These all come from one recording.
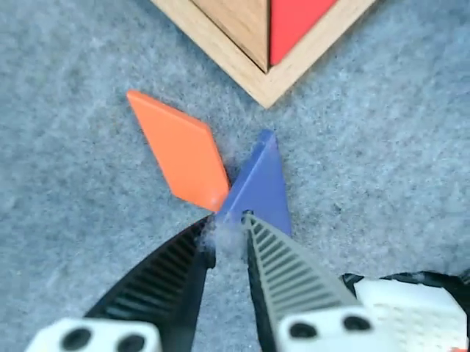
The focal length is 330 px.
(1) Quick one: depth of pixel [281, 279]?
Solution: 3.7 in
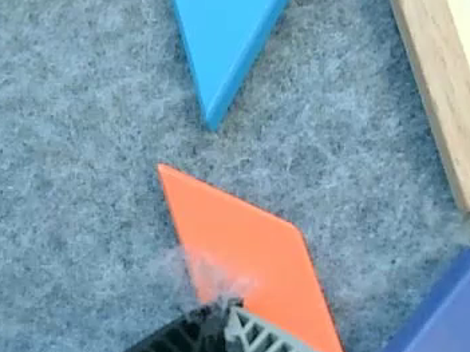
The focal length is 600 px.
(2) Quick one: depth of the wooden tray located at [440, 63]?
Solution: 5.0 in
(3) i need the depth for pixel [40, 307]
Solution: 5.6 in
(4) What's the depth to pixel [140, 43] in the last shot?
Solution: 5.9 in
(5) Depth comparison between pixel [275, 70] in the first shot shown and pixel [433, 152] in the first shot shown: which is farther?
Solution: Pixel [433, 152] in the first shot shown
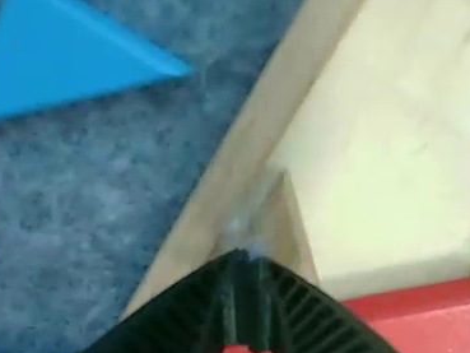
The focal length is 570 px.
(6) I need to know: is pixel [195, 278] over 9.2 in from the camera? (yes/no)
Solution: No
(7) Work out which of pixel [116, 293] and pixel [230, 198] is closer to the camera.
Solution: Pixel [230, 198]
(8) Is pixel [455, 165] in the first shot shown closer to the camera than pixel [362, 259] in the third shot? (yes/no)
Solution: No
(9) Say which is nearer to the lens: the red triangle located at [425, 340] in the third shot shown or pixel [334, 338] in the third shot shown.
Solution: Pixel [334, 338] in the third shot shown
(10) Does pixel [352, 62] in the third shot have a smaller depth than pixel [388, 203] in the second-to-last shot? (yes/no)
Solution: Yes
